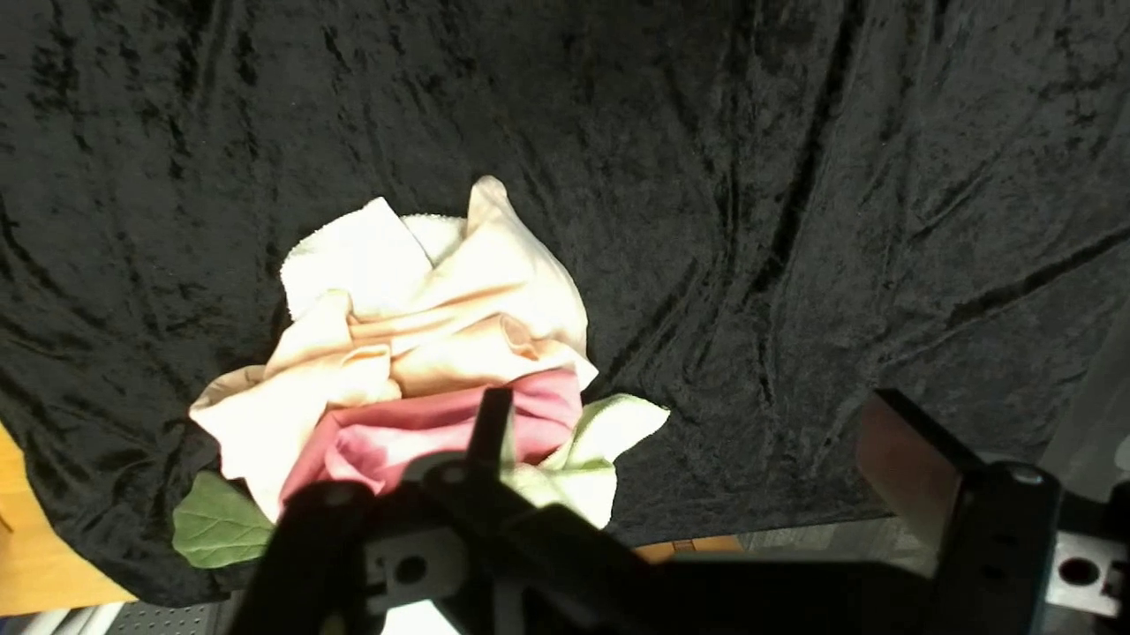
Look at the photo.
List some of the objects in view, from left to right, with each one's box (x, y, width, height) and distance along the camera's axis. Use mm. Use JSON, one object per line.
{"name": "black velvet cloth", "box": [0, 0, 1130, 604], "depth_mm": 480}
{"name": "light green cloth", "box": [172, 394, 497, 174], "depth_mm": 523}
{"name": "peach cloth", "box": [189, 176, 407, 343], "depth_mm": 423}
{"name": "pink cloth", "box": [280, 370, 302, 134], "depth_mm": 377}
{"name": "white cloth", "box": [280, 198, 153, 122], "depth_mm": 425}
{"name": "white cloth", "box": [401, 214, 65, 51], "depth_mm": 437}

